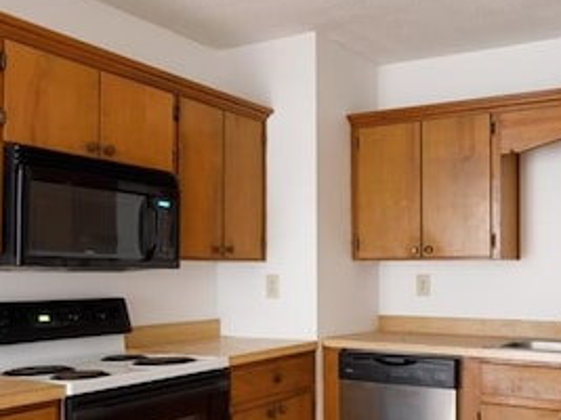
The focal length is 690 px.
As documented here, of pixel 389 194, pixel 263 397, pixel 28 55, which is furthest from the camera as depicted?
pixel 389 194

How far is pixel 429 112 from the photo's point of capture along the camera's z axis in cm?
350

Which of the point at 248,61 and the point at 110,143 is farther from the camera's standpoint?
the point at 248,61

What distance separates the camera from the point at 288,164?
141 inches

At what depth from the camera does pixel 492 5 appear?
313 cm

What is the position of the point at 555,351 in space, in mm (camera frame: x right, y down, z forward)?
(1194, 614, 2820)

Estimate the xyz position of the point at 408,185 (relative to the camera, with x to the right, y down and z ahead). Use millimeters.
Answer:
(670, -119, 3539)

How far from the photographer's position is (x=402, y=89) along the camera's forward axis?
404 cm

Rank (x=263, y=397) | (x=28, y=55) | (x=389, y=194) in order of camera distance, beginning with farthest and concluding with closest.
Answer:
(x=389, y=194)
(x=263, y=397)
(x=28, y=55)

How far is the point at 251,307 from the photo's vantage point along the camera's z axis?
3628 millimetres

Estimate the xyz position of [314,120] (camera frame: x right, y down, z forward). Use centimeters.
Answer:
(18, -44, 353)

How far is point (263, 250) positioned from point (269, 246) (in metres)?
0.06

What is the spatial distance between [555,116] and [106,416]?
7.63 feet

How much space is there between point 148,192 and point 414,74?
6.14 ft

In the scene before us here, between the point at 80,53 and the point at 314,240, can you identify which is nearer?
the point at 80,53

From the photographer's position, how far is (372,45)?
12.3 feet

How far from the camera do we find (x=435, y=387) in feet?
9.96

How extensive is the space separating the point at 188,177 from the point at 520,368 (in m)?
1.69

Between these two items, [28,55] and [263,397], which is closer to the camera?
[28,55]

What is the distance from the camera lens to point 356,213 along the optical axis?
3732 mm

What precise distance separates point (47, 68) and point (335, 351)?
1.79m

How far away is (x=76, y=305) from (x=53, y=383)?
747 mm

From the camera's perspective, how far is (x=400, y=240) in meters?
3.54
